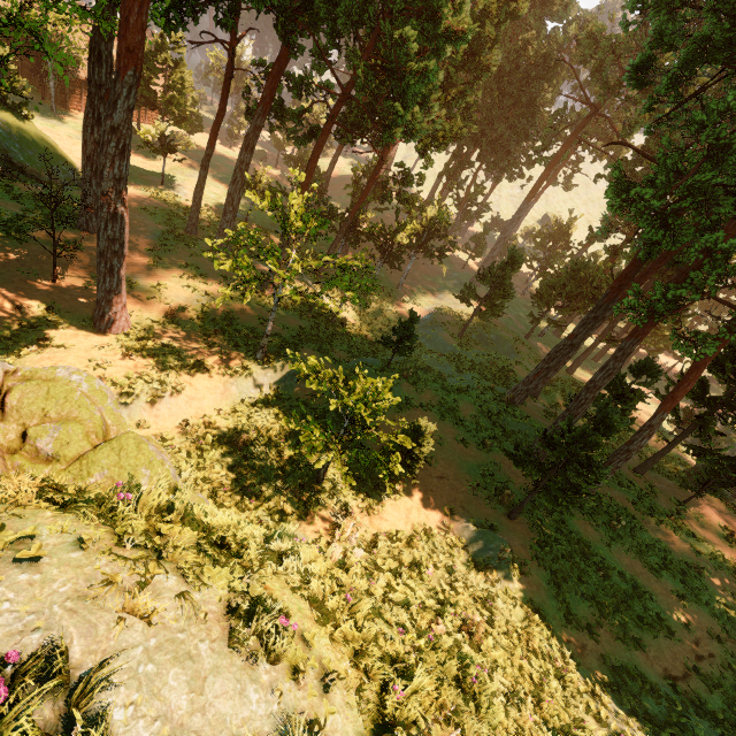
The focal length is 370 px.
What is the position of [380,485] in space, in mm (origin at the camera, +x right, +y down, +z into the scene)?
(476, 4645, 14500)

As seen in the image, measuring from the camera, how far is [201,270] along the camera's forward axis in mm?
21500

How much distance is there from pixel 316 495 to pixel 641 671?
38.7ft

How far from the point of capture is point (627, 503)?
762 inches

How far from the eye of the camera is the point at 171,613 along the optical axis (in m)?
2.47

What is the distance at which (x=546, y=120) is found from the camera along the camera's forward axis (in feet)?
159

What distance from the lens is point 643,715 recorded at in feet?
33.0

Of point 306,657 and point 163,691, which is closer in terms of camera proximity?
point 163,691

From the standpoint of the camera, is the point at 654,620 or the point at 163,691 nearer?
the point at 163,691

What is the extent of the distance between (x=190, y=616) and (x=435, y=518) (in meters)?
13.0

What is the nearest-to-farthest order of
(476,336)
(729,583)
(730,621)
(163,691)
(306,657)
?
1. (163,691)
2. (306,657)
3. (730,621)
4. (729,583)
5. (476,336)

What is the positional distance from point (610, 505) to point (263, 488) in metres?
17.1

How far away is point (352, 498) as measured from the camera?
13.6m

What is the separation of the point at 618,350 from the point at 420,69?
1461cm

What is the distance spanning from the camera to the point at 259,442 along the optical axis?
14.0 meters

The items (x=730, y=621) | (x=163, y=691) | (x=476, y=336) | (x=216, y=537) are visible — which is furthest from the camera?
(x=476, y=336)

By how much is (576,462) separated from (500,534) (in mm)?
3929

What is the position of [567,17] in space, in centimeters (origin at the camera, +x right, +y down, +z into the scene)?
(2377, -4172, 4384)

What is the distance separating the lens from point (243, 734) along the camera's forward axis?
7.25ft

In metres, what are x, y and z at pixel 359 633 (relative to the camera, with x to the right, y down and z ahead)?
(-0.09, 2.85, 3.96)

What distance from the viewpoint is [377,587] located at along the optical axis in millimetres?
7219

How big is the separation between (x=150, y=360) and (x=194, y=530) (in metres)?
13.1
